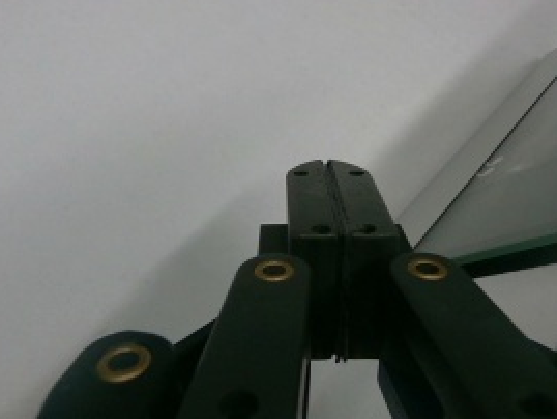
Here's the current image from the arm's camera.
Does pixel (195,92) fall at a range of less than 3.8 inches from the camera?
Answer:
no
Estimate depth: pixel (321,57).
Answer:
17.2 centimeters
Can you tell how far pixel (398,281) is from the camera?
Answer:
7.2 centimeters
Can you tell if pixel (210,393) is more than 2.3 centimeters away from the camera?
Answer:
yes
